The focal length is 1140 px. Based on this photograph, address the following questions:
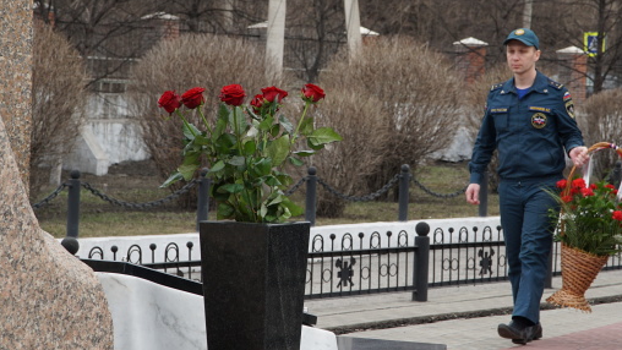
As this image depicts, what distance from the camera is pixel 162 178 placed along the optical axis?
54.9ft

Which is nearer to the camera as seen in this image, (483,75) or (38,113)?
(38,113)

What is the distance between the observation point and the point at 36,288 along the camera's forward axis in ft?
10.1

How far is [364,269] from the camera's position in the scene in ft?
39.9

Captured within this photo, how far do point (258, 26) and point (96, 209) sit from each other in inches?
332

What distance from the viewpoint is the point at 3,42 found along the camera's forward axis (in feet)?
11.9

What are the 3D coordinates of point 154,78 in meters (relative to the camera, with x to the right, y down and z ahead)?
(-2.16, -1.33, 15.94)

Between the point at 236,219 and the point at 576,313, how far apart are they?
6484mm

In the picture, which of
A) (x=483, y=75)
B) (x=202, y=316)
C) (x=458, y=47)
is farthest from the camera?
(x=458, y=47)

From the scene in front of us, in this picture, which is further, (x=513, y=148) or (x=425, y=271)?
(x=425, y=271)

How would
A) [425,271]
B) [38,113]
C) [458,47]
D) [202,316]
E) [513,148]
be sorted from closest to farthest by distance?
1. [202,316]
2. [513,148]
3. [425,271]
4. [38,113]
5. [458,47]

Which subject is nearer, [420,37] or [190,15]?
[190,15]

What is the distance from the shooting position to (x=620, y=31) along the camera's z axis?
29356 mm

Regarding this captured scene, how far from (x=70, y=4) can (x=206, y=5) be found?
6448mm

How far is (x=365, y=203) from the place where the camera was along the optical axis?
719 inches

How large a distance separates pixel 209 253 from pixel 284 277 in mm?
255

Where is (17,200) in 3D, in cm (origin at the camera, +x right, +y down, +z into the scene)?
(-77, 7, 306)

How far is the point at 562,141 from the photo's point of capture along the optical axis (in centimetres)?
772

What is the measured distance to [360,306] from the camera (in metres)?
9.74

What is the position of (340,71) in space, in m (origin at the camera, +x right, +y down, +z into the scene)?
(0.50, -1.72, 18.95)

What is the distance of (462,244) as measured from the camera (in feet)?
36.1

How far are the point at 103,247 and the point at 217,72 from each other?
5.56 meters

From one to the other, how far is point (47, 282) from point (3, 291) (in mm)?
174
